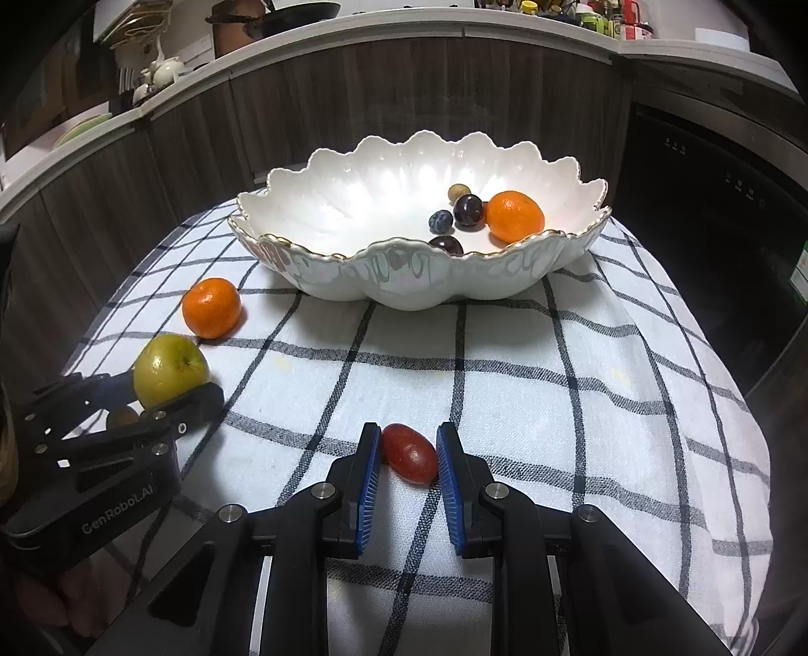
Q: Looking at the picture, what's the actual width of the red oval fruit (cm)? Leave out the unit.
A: 1.8
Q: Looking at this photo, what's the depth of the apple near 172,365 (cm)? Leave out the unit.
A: 12.4
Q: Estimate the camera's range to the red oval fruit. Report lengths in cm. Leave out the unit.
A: 11.6
